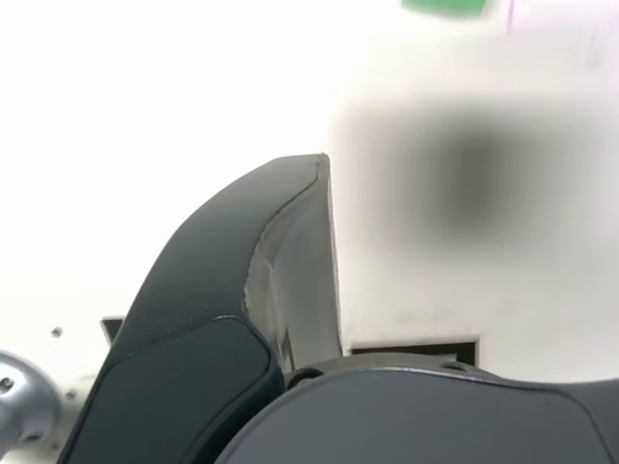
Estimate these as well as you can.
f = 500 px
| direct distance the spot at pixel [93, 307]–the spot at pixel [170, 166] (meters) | 0.141 |
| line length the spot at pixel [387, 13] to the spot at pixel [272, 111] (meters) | 0.090 |
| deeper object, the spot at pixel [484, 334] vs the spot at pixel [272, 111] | spot at pixel [484, 334] |
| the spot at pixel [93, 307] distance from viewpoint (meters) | 0.390 |
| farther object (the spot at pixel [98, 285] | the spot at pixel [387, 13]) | spot at pixel [98, 285] |
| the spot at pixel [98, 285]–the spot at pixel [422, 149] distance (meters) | 0.258 |
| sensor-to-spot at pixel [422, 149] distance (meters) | 0.309 |
